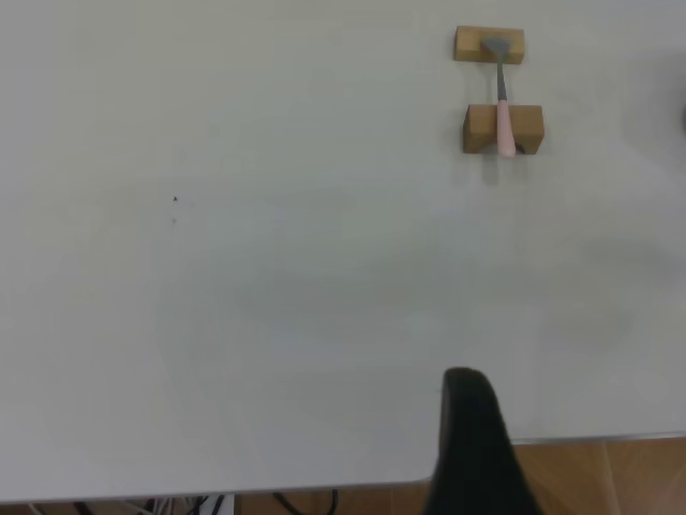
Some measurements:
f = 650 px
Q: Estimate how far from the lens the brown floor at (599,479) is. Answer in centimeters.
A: It's roughly 123.5 centimeters from the lens.
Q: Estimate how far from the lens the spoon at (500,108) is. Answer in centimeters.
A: It's roughly 53.5 centimeters from the lens.
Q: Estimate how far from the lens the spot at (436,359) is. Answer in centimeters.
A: It's roughly 48.5 centimeters from the lens.
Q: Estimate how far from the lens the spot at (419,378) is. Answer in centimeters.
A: It's roughly 47.9 centimeters from the lens.
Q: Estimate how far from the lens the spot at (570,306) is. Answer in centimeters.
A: It's roughly 50.5 centimeters from the lens.
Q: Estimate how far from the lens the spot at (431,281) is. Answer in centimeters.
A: It's roughly 51.1 centimeters from the lens.
